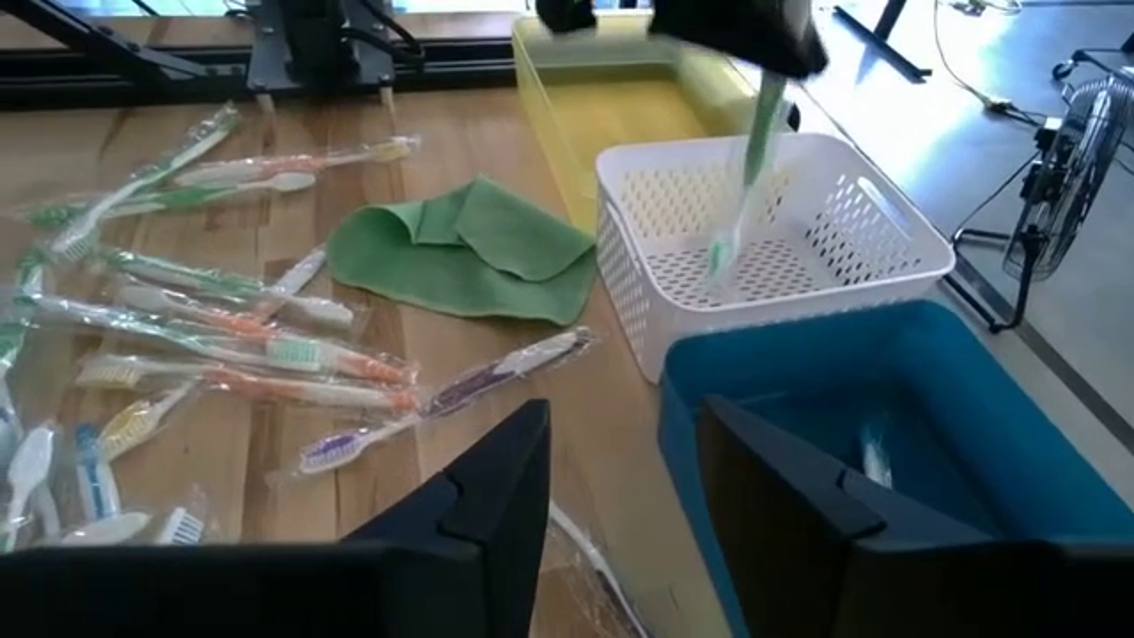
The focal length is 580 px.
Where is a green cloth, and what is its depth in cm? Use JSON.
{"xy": [466, 254], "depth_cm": 41.0}
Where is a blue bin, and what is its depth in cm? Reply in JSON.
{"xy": [888, 365], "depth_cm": 36.6}
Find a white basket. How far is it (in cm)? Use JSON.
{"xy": [844, 250], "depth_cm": 41.8}
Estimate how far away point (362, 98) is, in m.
0.540
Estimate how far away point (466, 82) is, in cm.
56.6
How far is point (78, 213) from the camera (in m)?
0.389
